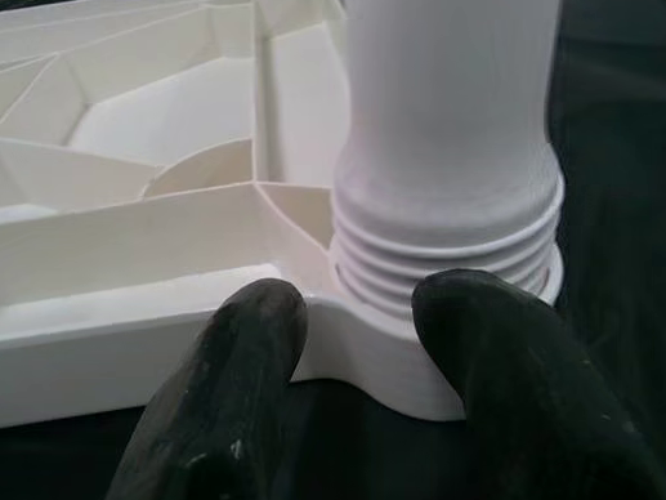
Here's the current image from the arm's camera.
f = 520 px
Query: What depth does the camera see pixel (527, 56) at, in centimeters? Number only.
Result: 8
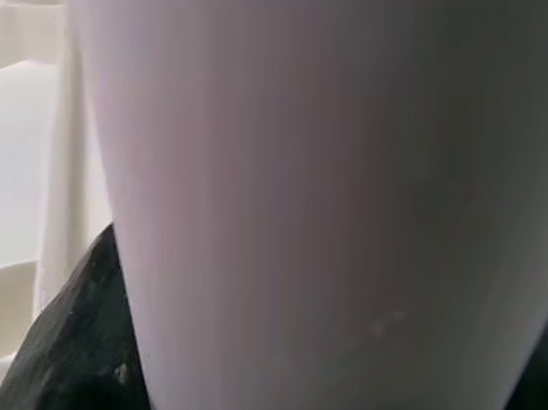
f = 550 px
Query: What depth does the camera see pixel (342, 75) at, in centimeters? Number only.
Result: 5
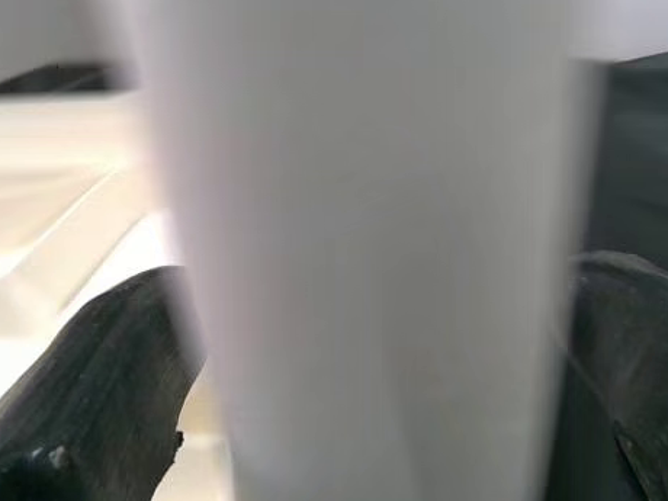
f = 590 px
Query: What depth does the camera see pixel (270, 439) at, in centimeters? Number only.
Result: 7
